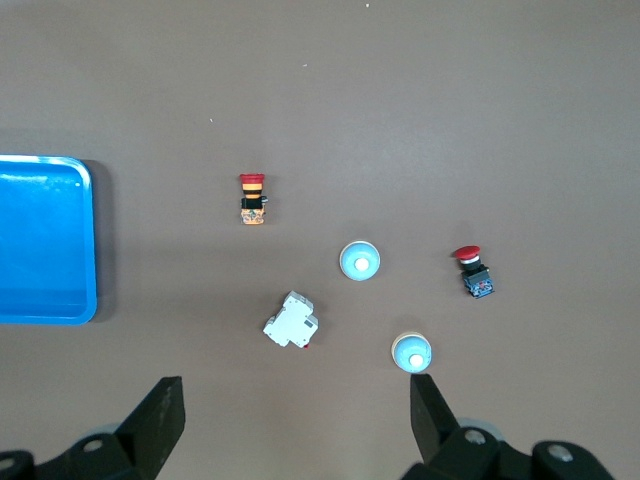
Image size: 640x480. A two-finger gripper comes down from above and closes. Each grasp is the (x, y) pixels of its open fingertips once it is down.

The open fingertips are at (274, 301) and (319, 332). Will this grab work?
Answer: Yes

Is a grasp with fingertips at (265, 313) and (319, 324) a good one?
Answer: Yes

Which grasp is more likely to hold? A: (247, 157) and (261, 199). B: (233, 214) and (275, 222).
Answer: B

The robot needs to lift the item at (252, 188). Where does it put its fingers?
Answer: [[238, 198], [274, 199]]

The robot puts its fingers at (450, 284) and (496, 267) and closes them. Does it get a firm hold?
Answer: Yes

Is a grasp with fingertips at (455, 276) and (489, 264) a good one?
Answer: Yes

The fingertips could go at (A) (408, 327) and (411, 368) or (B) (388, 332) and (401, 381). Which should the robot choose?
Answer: A

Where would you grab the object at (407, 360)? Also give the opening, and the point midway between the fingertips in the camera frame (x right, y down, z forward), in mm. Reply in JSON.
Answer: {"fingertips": [[396, 331], [424, 369]], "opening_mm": 83, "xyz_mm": [147, 181, 641]}

